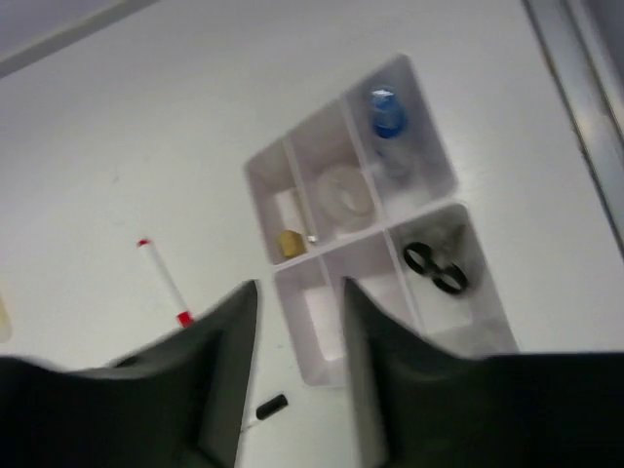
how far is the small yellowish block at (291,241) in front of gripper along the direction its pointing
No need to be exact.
14 centimetres
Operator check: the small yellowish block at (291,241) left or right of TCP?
Left
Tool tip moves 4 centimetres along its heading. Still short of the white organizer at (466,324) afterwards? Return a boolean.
True
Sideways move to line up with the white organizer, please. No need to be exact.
14 centimetres to the right
